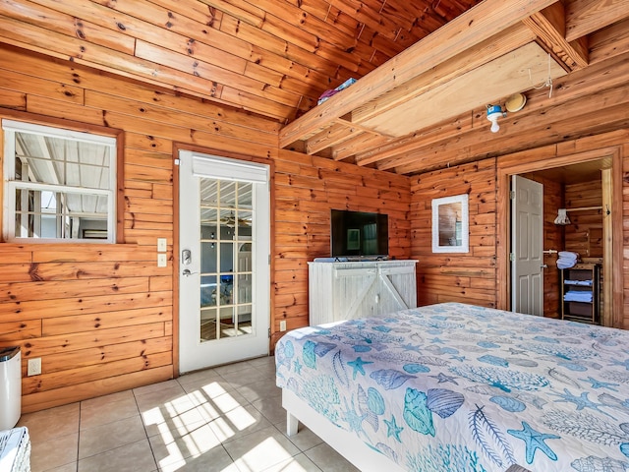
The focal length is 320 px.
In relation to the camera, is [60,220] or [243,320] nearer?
[60,220]

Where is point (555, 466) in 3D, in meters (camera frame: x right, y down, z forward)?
(0.59, 0.56, 0.79)

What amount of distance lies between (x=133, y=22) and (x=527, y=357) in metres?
3.19

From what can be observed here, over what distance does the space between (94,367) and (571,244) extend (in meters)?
6.59

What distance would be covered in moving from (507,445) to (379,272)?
2.94m

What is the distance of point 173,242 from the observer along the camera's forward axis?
294 cm

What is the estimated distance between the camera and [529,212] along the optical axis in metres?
4.14

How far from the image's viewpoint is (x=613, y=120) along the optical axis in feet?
9.30

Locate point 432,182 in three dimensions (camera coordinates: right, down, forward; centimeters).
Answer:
(172, -78, 473)

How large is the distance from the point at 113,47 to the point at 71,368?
2.44m

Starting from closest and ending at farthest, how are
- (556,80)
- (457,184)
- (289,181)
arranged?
(556,80) < (289,181) < (457,184)

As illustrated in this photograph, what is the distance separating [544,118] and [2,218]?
4356 millimetres

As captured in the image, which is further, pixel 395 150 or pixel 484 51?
pixel 395 150

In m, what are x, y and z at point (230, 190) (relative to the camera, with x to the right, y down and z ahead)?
(-0.86, -0.47, 3.31)

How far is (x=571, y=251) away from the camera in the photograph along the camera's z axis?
5.29 meters

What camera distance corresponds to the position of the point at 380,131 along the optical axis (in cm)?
315

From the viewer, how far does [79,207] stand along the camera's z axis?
2.59 metres

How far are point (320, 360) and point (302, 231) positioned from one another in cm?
230

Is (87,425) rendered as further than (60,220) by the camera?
No

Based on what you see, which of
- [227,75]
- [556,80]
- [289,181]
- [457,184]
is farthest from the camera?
[457,184]

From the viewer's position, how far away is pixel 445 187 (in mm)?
4586

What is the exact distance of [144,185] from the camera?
9.21 ft

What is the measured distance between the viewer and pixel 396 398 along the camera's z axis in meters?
1.19
